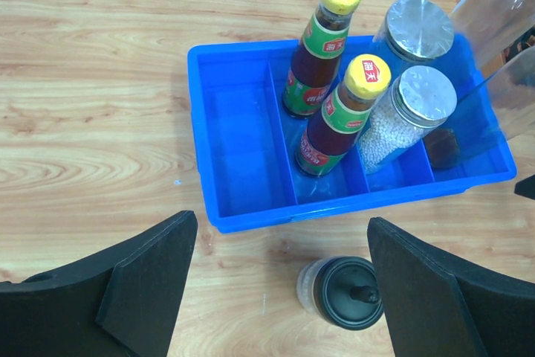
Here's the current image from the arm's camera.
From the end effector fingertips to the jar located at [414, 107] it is 193 mm.
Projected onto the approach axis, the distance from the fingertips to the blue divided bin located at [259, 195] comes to 160 mm.
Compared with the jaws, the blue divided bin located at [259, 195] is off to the left.
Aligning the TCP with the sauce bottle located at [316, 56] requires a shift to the right.
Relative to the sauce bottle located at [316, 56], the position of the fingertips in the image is lower.
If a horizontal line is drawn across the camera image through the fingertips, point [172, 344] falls below it.
